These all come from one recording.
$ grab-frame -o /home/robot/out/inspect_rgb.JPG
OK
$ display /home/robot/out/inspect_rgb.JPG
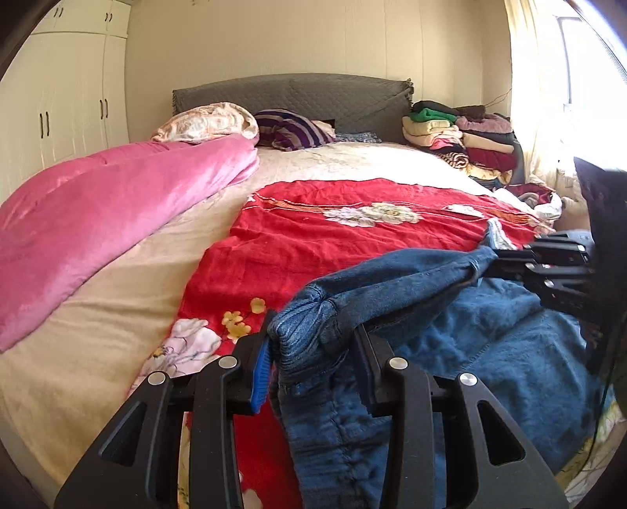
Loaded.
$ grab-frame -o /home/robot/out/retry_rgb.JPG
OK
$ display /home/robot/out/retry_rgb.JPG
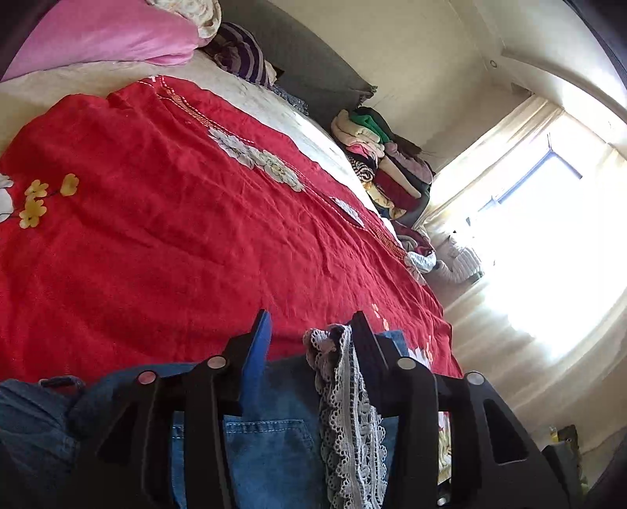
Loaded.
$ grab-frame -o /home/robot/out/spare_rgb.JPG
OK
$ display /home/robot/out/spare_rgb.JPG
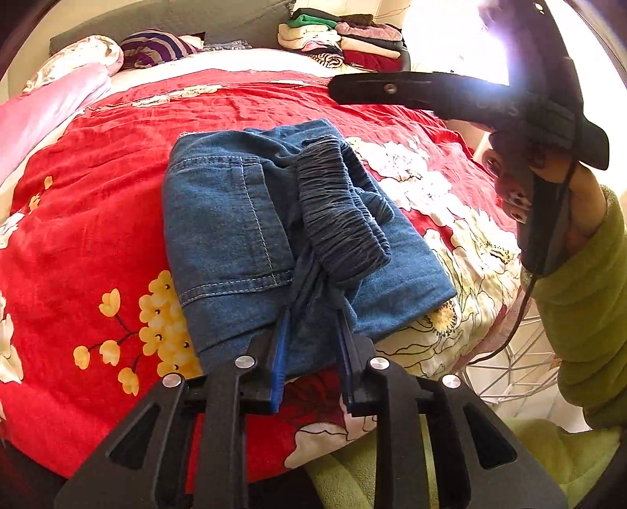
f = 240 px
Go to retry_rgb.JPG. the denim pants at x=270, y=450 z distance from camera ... 0.101 m.
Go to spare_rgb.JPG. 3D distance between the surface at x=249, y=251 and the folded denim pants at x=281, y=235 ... 0.020 m.
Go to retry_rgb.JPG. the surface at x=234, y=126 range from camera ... 0.406 m.
